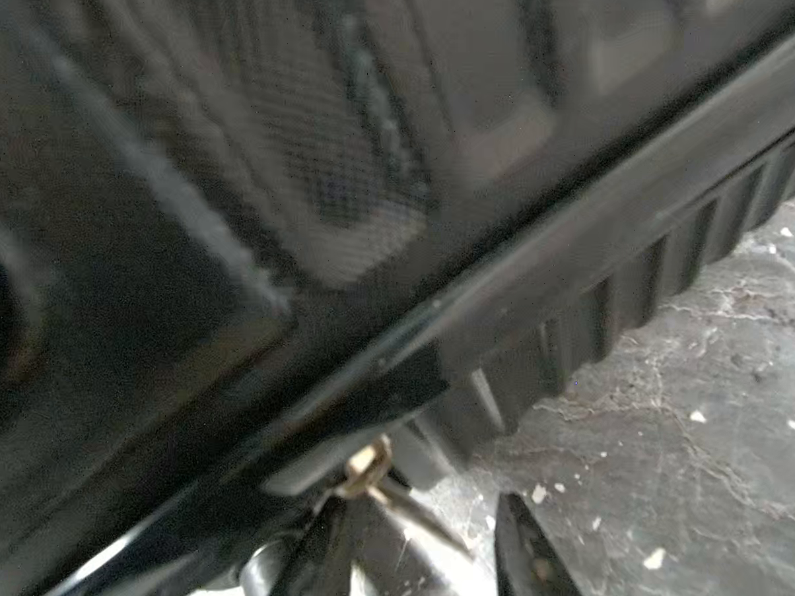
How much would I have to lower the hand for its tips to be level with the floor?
67 millimetres.

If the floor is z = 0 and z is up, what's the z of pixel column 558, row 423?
0 millimetres.

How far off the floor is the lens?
168 millimetres.

